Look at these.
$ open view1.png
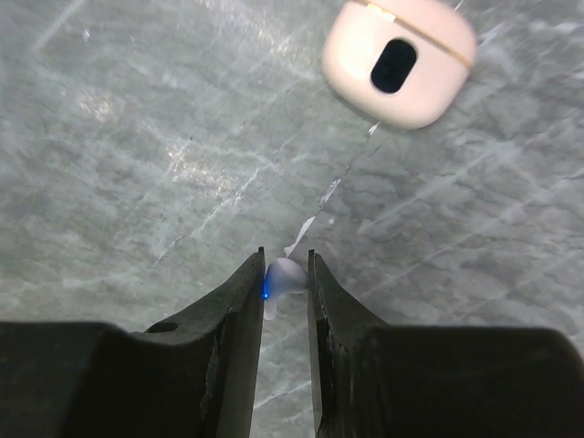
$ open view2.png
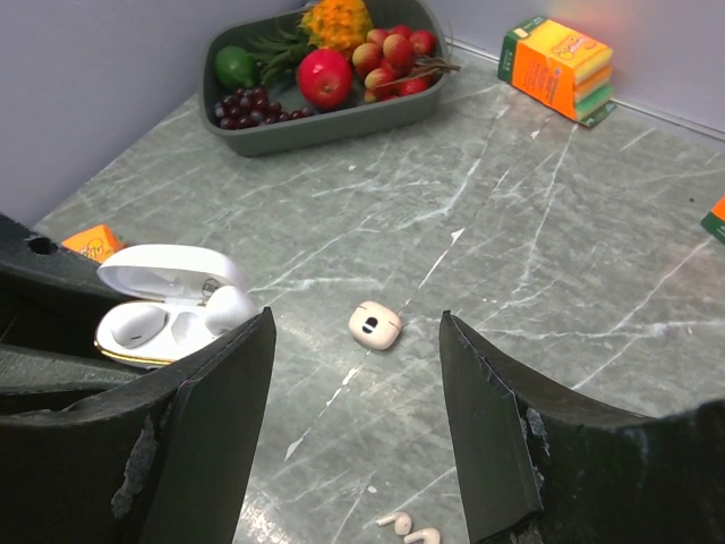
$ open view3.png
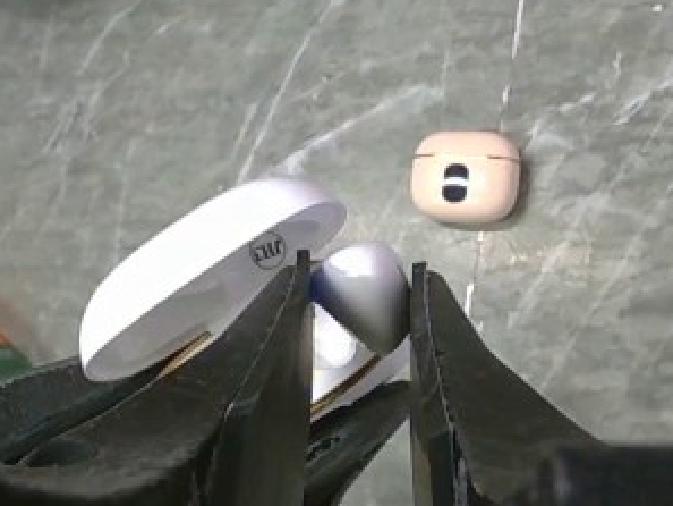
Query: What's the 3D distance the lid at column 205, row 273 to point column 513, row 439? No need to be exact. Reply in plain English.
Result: Best guess: 9cm.
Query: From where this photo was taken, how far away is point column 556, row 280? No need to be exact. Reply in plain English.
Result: 42cm, roughly.
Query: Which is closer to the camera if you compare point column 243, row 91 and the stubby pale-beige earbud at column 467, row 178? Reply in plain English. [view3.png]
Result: That's the stubby pale-beige earbud at column 467, row 178.
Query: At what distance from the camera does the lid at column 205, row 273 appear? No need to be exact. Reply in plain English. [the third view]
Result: Estimated at 16cm.
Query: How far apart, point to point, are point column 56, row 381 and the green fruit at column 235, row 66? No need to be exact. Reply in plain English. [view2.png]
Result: Roughly 62cm in a straight line.
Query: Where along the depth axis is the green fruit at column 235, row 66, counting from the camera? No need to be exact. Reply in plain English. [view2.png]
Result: Its depth is about 66cm.
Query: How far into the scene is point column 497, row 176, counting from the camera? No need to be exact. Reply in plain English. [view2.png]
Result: It's 58cm away.
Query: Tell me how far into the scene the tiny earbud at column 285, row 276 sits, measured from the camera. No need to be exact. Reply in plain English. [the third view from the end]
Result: Around 14cm.
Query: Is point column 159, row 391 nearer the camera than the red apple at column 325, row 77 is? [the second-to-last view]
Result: yep
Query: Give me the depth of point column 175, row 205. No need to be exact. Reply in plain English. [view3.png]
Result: Maybe 52cm.
